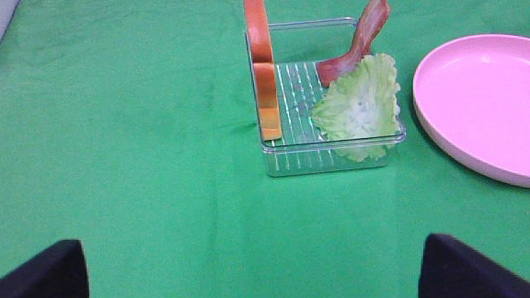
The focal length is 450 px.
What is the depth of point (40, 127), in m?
0.491
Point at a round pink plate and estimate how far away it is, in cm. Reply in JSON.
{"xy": [484, 100], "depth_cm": 49.1}
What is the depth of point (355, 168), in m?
0.443
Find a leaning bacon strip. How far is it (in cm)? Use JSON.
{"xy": [360, 40], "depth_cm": 50.2}
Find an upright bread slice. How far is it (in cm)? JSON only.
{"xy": [259, 59], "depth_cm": 39.7}
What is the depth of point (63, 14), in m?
0.631
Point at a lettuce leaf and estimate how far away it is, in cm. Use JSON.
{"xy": [360, 108], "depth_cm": 47.7}
